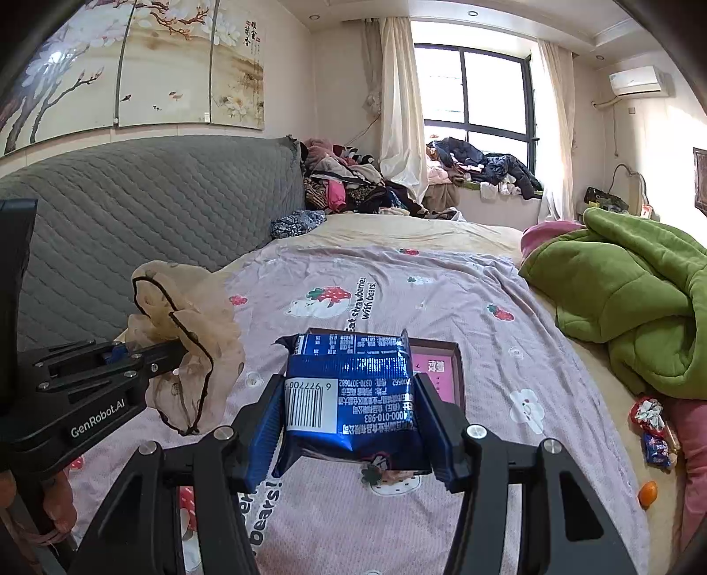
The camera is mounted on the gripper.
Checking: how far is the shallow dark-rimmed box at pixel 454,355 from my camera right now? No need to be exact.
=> The shallow dark-rimmed box at pixel 454,355 sits about 19 in away.
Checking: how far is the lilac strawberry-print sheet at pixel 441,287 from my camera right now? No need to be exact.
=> The lilac strawberry-print sheet at pixel 441,287 sits about 29 in away.
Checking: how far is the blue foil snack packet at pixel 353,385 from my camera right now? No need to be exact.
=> The blue foil snack packet at pixel 353,385 sits about 4 in away.
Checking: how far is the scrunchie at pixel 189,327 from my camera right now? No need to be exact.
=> The scrunchie at pixel 189,327 sits about 5 in away.
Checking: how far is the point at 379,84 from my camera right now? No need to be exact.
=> The point at 379,84 sits about 78 in away.
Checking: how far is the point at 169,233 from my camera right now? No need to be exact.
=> The point at 169,233 sits about 30 in away.
